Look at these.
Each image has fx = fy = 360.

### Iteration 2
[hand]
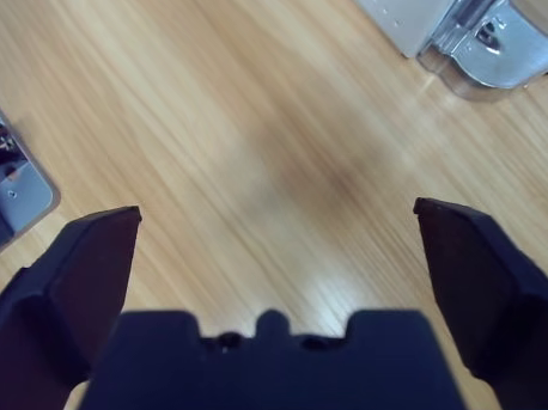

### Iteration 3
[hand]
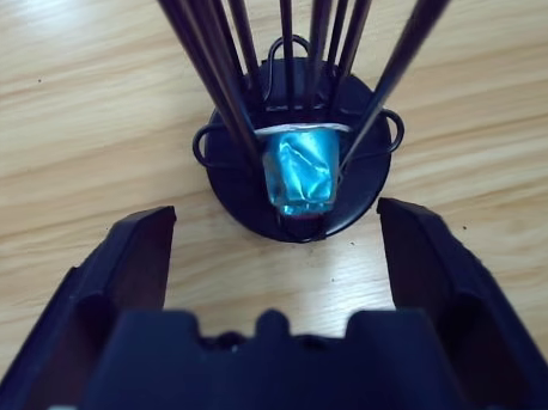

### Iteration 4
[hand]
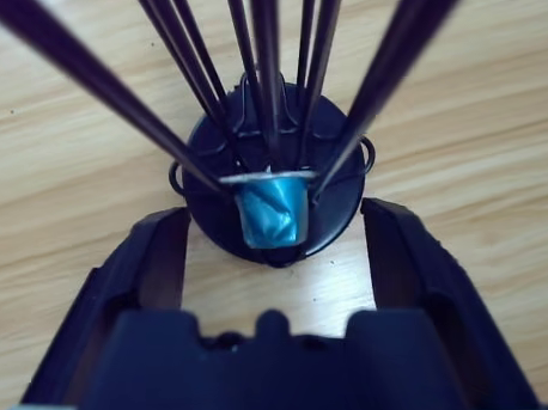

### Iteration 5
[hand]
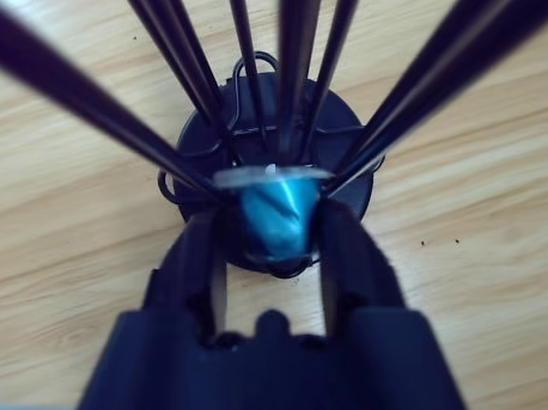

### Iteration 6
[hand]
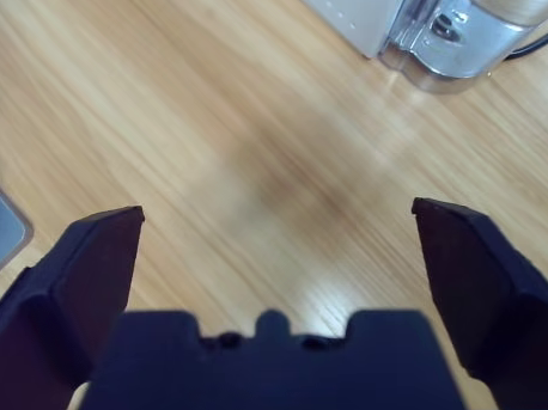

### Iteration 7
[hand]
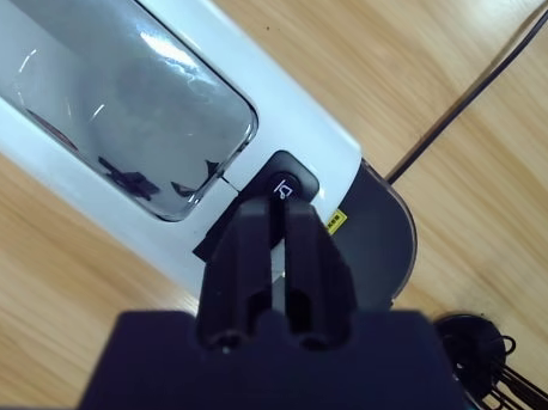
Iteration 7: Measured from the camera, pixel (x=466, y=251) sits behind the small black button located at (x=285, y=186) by 0.255 metres.
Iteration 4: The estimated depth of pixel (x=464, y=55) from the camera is 0.232 metres.
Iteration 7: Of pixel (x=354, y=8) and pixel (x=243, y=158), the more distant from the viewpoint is pixel (x=354, y=8).
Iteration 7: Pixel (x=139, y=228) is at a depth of 0.125 metres.
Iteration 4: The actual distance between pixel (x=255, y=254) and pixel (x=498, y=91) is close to 0.184 metres.
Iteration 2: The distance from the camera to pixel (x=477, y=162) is 0.262 metres.
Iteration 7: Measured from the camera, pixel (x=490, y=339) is 0.378 metres away.
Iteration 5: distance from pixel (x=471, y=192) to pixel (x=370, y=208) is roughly 0.058 metres
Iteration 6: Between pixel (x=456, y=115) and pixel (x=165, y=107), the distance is 0.217 metres.
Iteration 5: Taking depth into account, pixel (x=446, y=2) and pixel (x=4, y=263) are 0.301 metres apart.
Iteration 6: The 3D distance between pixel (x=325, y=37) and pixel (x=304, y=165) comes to 0.100 metres.
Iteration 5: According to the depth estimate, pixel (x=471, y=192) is 0.204 metres from the camera.
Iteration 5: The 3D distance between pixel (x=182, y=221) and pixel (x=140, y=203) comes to 0.027 metres.
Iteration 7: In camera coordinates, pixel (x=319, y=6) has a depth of 0.337 metres.
